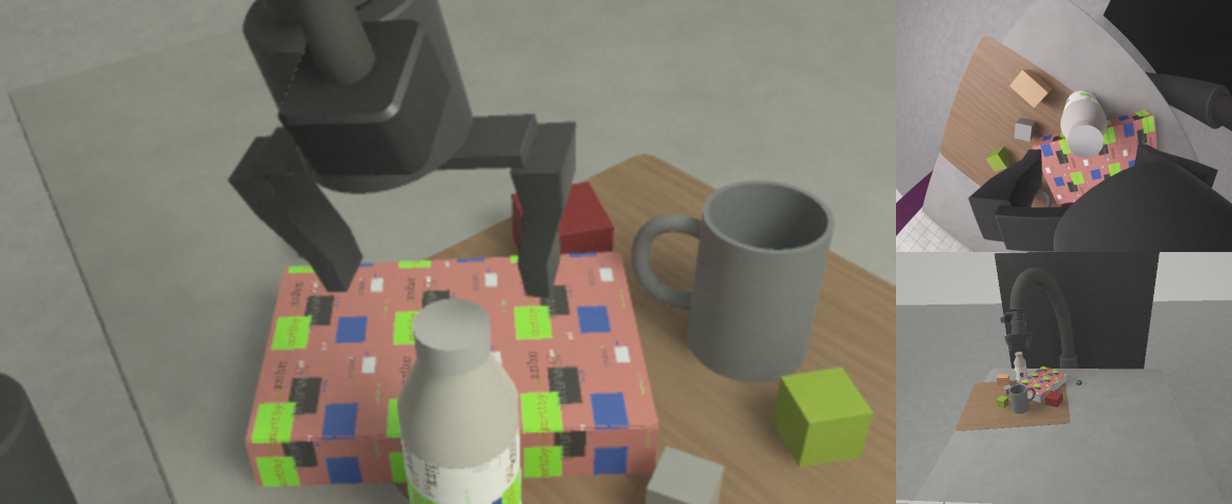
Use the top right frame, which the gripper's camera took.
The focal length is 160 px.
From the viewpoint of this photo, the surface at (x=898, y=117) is 55.2 inches away.
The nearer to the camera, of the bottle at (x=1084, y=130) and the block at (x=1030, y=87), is the bottle.
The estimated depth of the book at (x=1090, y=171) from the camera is 10.3 inches.
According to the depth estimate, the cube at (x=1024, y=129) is 9.9 inches from the camera.
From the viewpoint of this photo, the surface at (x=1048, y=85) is 9.9 inches away.
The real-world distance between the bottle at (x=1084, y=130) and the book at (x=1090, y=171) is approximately 6.2 inches.
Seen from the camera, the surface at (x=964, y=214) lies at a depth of 16.4 inches.
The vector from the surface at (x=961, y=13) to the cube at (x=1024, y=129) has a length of 57.3 inches.
